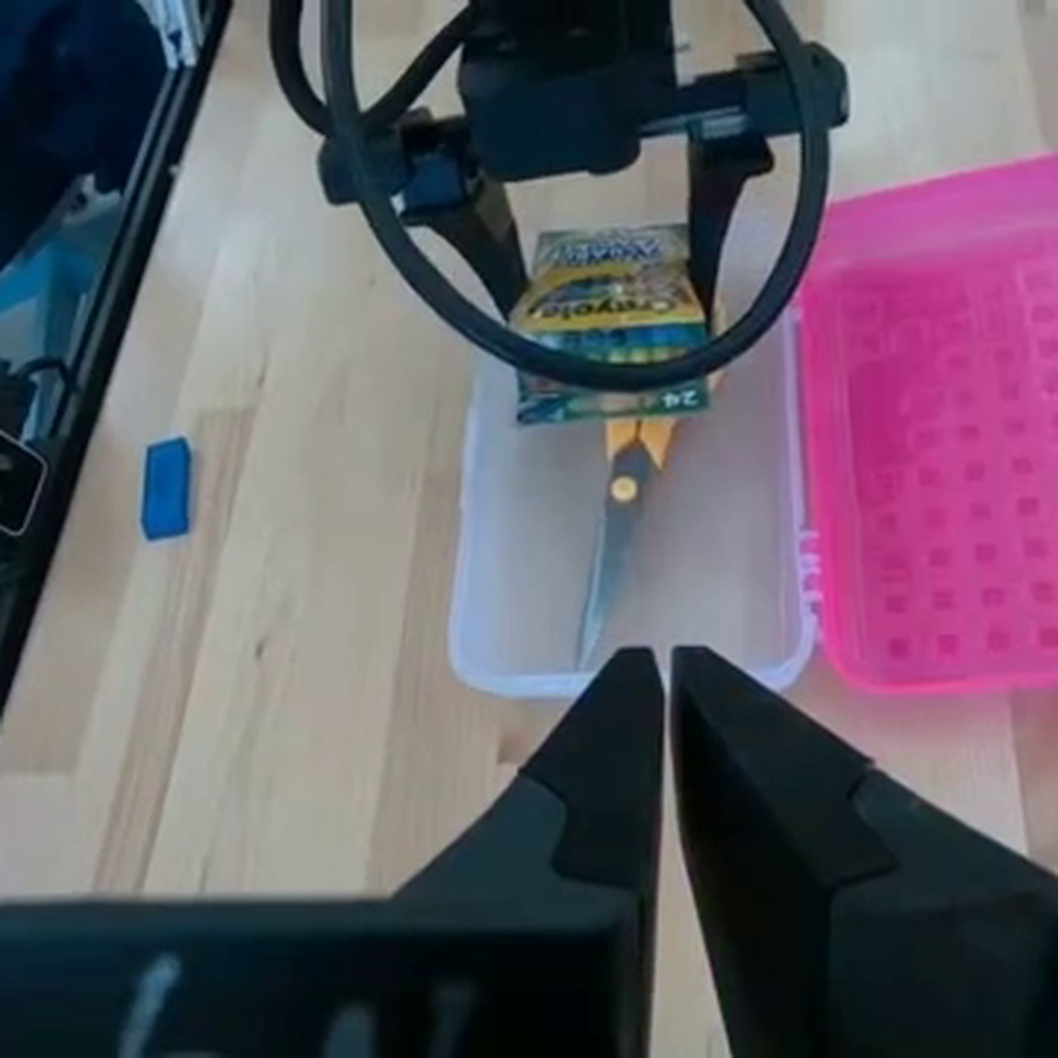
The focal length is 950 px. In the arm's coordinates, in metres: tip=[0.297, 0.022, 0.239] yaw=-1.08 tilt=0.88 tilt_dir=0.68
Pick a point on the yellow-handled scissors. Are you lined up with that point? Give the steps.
Yellow-handled scissors: at (627, 483)
Spot straight below the gripper: (776, 919)
Offset right in the picture ~ -0.047 m
Offset up in the picture ~ 0.171 m
Picture right, in the arm's axes = (cos(yaw), sin(yaw)) = (cos(-1.08), sin(-1.08)) = (0.471, -0.882)
Picture up, in the arm's axes = (-sin(yaw), cos(yaw)) = (0.882, 0.471)
Move = offset right * picture right + offset up * picture up = -0.047 * (0.471, -0.882) + 0.171 * (0.882, 0.471) = (0.129, 0.122) m
New position = tip + move = (0.297, 0.022) + (0.129, 0.122) = (0.426, 0.144) m
Length of the move = sqrt(0.129**2 + 0.122**2) = 0.178 m
Lined up (within 0.02 m)? 0.178 >= 0.02, so no
